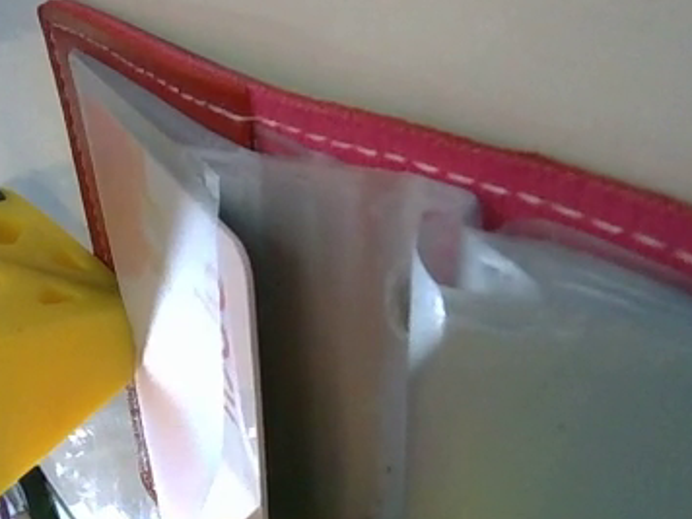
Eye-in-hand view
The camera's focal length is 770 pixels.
point (105, 245) distance from point (395, 457) (millimetres)	72
point (74, 129) depth estimate (millimetres)	121
distance from camera to point (45, 397) (millimetres)	113
point (434, 214) / point (45, 397) distance (millimetres)	78
